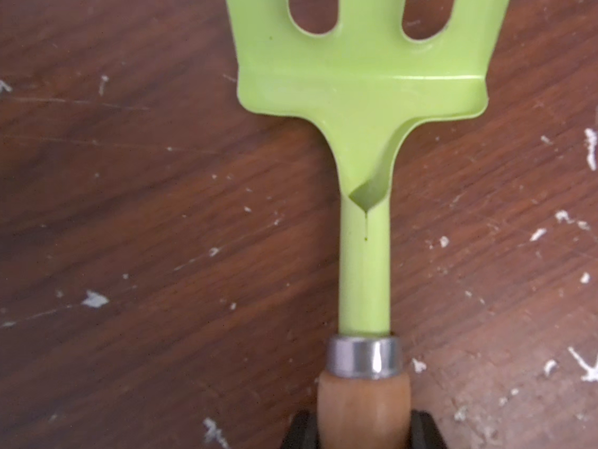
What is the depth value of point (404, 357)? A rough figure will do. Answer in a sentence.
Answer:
It's about 4 inches away.
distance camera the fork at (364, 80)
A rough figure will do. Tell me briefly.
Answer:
Depth: 4 inches.
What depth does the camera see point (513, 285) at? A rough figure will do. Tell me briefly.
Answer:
Somewhere near 4 inches.
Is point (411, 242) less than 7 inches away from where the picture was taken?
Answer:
Yes.
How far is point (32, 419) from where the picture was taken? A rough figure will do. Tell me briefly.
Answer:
Roughly 5 inches from the viewpoint.
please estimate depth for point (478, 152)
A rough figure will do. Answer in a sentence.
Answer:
The depth is 4 inches.
